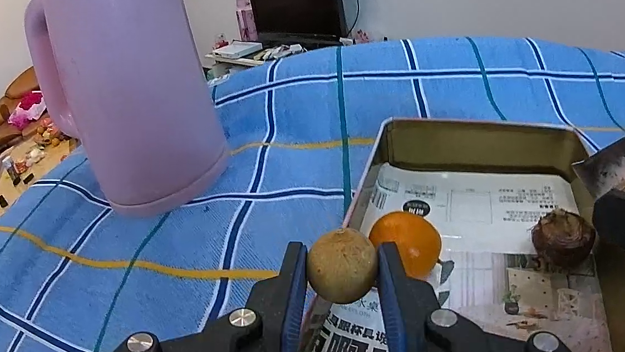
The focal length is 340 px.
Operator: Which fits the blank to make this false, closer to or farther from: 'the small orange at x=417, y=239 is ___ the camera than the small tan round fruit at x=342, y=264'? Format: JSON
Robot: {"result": "closer to"}
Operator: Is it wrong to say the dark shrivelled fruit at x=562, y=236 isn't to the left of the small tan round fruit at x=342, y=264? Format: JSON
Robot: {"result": "no"}
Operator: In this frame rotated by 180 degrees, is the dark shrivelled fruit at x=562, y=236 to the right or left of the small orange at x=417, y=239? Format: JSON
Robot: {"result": "left"}
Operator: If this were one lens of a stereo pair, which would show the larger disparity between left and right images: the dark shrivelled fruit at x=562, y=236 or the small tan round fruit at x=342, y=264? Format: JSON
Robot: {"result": "the small tan round fruit"}
